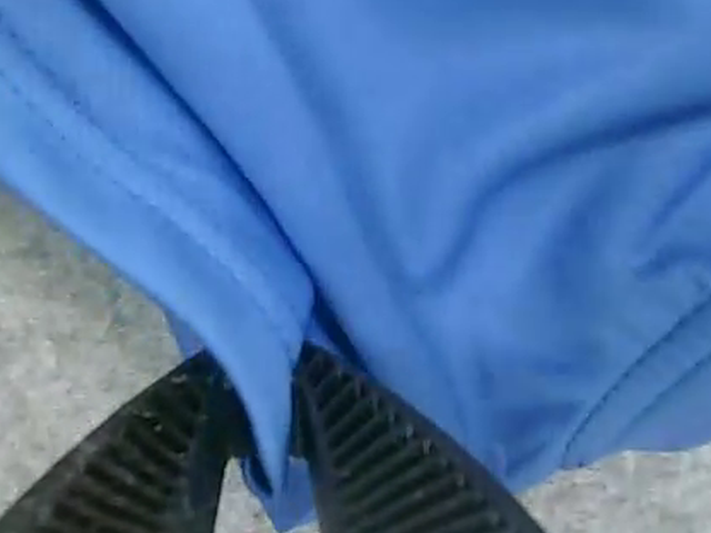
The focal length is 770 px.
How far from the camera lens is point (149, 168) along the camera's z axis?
126mm

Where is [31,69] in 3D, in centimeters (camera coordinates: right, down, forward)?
(-5.1, -3.1, 12.1)

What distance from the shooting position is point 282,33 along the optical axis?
12.6 centimetres

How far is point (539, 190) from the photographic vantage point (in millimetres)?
142

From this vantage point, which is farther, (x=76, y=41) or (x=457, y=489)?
(x=76, y=41)

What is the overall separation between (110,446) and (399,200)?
0.07 meters

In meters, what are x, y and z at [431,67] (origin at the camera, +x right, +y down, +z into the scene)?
(0.013, -0.034, 0.132)

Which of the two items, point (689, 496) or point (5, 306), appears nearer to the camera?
point (5, 306)

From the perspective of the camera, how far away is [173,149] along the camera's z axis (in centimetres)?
12.8

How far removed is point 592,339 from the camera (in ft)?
0.48

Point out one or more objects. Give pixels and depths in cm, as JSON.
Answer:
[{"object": "blue shirt", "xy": [464, 110], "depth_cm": 13.4}]

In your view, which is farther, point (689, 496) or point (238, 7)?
point (689, 496)

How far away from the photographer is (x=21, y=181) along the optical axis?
11.9cm

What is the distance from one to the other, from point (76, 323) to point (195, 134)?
43 millimetres

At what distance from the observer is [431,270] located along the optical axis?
14.2 centimetres

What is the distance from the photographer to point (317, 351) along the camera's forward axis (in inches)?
4.98

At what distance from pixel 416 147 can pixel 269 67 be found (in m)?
0.03

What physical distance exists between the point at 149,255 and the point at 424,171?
0.162 feet
